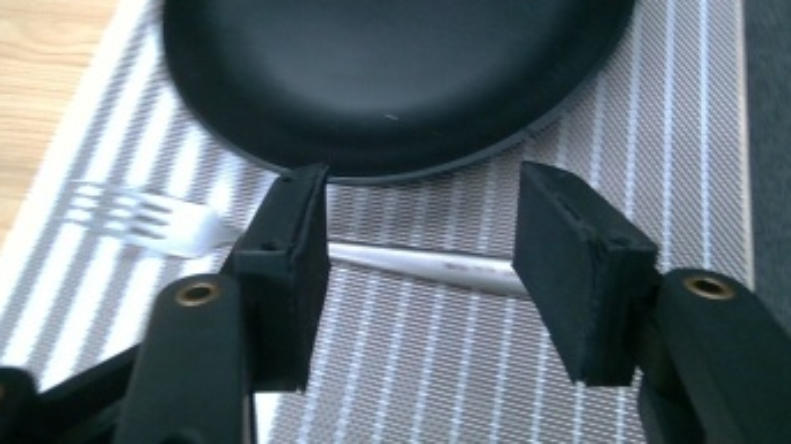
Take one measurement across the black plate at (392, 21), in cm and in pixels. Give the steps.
Physical size ≈ 19.1 cm
Edges: (164, 37), (619, 37)
Size in pixels = 619 - 164 = 455 px
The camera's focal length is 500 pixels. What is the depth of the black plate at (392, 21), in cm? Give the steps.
Depth = focal length × physical size / size in pixels = 500 × 19.1 / 455 = 21.0 cm
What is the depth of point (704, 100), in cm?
19.5
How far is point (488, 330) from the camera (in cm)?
17.7
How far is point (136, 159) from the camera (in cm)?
23.4
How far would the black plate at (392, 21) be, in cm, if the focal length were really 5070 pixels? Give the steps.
Depth = focal length × physical size / size in pixels = 5070 × 19.1 / 455 = 212.8 cm
